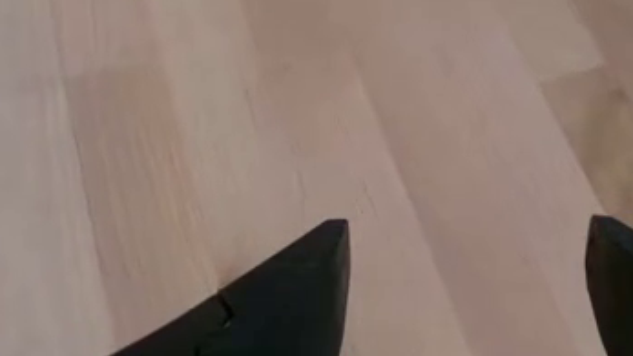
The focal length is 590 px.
**Looking at this photo, is point <626, 247> or point <630, 156> farther from where the picture was taken?
(A) point <626, 247>
(B) point <630, 156>**
B

**Point <274, 218> is how far from the camera?
(A) 20 centimetres
(B) 29 centimetres
(C) 41 centimetres**
B

**Between point <416, 192> and point <232, 300>, what's closest to the camera?
(A) point <416, 192>
(B) point <232, 300>**
B

